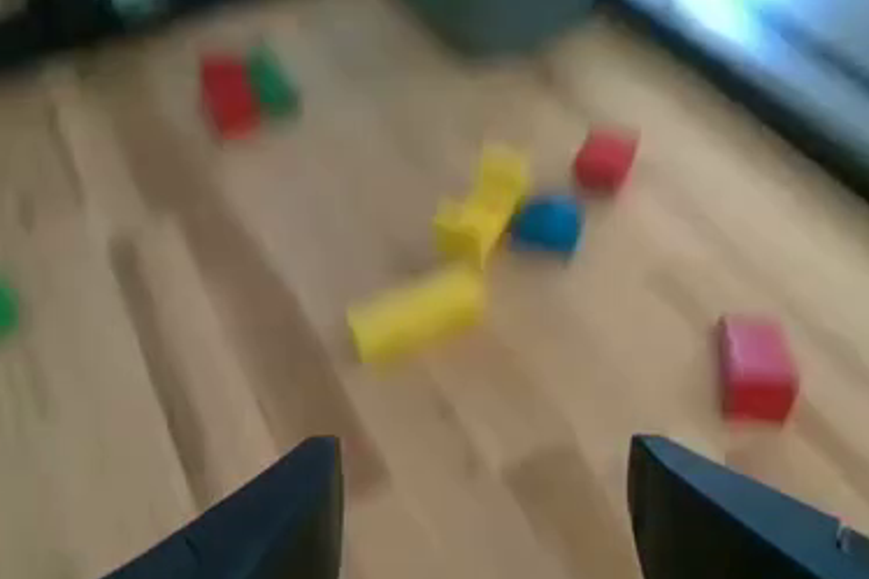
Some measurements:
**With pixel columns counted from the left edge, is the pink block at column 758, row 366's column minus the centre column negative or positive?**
positive

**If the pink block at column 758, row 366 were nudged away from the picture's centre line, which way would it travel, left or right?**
right

